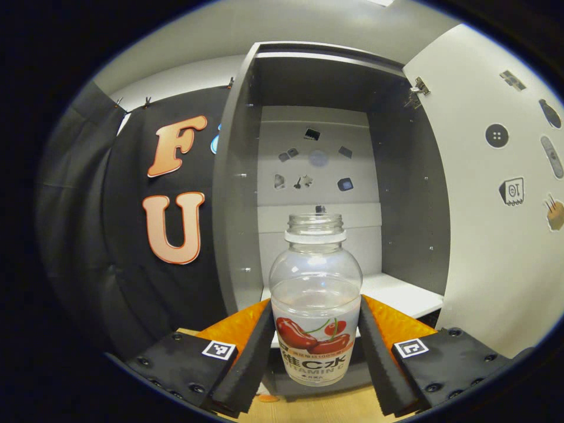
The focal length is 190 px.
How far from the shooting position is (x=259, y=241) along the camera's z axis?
0.504 m

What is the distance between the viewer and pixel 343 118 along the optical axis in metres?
0.559

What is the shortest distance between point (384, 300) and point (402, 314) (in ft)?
0.959

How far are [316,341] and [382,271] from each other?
0.512m

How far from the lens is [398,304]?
271 mm

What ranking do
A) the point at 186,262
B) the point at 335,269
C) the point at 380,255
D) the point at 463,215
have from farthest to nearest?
1. the point at 186,262
2. the point at 380,255
3. the point at 463,215
4. the point at 335,269

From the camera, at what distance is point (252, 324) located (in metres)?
0.100

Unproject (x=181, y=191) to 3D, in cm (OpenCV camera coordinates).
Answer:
(-42.7, -9.3, 71.5)

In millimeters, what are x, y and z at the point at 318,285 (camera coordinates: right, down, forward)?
(19, 49, 101)

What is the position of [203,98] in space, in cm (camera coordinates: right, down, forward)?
(-47.5, -69.4, 80.1)

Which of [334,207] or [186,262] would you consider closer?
[334,207]

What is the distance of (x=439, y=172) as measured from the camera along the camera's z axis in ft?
0.866

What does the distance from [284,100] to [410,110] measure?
1.247ft

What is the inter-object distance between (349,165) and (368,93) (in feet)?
0.902

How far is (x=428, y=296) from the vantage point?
0.261 metres

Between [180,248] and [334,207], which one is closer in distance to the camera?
[334,207]

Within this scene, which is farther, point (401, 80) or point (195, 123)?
point (195, 123)

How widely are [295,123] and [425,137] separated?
1.309 feet

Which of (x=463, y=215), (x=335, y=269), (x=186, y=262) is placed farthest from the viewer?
(x=186, y=262)

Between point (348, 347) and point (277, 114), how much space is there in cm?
66.5

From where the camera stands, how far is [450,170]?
0.228 metres

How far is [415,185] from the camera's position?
0.347 metres

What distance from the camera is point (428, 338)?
48 millimetres
